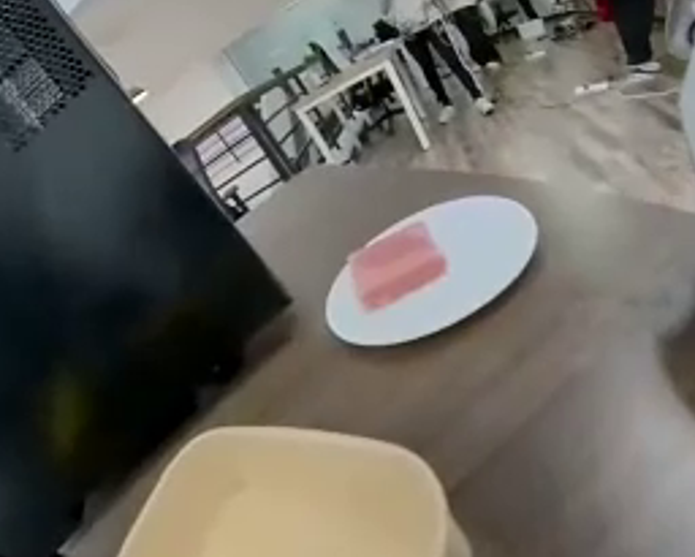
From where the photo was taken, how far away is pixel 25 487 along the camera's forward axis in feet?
0.89

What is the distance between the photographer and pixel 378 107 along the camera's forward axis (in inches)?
166.49

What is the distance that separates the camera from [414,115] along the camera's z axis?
3174 mm

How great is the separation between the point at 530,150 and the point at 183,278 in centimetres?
254.9

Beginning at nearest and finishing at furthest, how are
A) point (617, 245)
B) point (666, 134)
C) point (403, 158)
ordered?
point (617, 245)
point (666, 134)
point (403, 158)

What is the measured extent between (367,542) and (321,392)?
112 millimetres

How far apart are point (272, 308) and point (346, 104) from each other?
427.8 centimetres

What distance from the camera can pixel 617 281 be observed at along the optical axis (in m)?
0.19

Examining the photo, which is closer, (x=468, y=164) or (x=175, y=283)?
(x=175, y=283)

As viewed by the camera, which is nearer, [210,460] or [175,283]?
[210,460]

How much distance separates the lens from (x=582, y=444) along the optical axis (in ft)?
0.44

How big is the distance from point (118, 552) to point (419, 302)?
0.29m

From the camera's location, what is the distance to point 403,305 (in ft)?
0.87

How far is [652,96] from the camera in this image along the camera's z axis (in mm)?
2375

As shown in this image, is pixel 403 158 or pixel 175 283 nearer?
pixel 175 283

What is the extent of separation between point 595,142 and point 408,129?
7.046 feet

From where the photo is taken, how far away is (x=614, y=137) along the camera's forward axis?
2113 mm

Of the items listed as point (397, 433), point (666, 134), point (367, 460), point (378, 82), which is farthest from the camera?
point (378, 82)

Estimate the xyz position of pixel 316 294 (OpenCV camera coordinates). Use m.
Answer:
(-0.027, 0.013, 0.361)

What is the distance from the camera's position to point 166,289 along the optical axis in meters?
0.29

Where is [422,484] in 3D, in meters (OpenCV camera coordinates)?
(0.023, 0.063, 0.114)

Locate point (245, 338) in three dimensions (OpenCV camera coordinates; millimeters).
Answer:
(-80, 44, 322)

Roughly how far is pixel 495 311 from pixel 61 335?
0.29 meters
